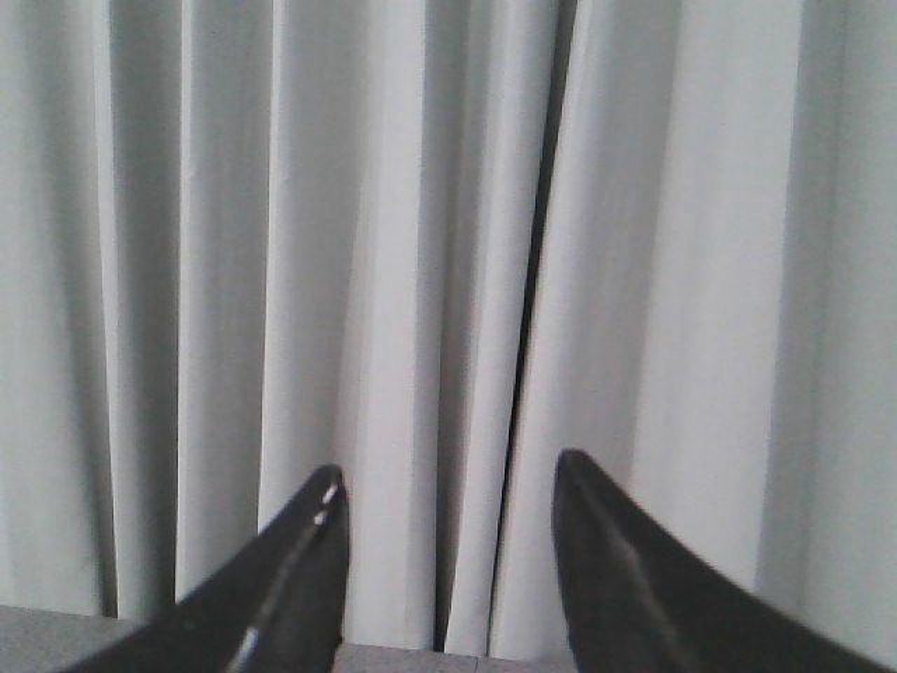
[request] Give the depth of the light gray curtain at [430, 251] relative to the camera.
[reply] 63.9 centimetres or so.
